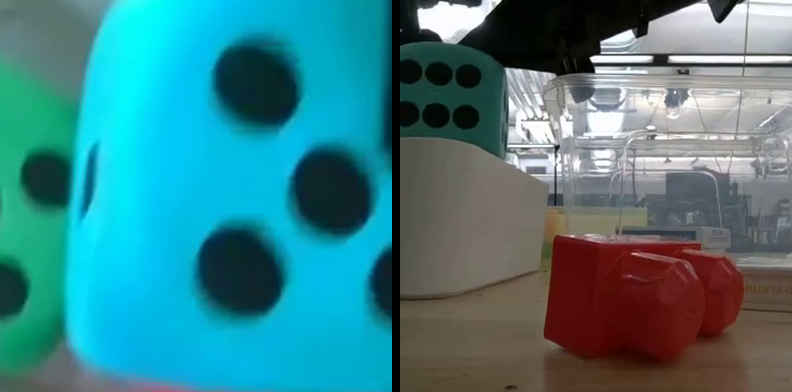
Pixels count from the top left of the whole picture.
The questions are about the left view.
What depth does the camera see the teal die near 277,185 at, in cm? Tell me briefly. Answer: The teal die near 277,185 is at a depth of 13cm.
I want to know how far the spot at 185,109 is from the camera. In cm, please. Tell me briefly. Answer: Relative to the camera, the spot at 185,109 sits at a depth of 12cm.
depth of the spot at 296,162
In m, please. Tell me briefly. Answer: The camera sees the spot at 296,162 at a depth of 0.13m.
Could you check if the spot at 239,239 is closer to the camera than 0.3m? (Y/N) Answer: Y
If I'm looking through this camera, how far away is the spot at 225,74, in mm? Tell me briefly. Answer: The distance from the camera to the spot at 225,74 is 127mm.
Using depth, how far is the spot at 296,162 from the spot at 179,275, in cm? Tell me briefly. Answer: As the crow flies, the spot at 296,162 to the spot at 179,275 is 3cm.
